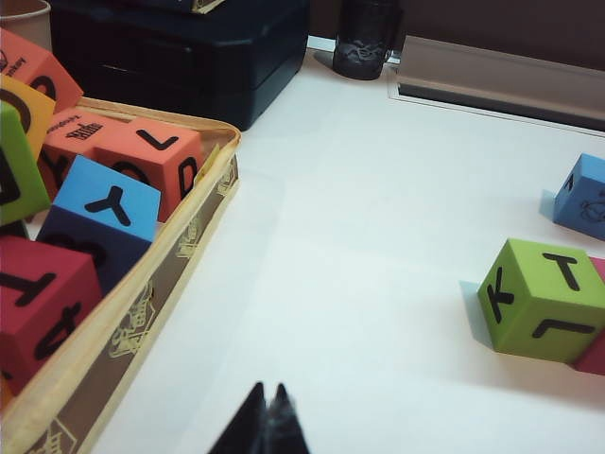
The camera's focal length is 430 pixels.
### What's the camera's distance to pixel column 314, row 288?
11.2 inches.

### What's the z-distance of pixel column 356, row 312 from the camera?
10.8 inches.

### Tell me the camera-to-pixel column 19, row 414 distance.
5.9 inches.

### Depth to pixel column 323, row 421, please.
8.5 inches.

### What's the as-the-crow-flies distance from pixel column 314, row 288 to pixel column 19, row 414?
6.8 inches.

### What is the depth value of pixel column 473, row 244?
13.7 inches.

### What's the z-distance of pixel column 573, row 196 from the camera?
14.5 inches.

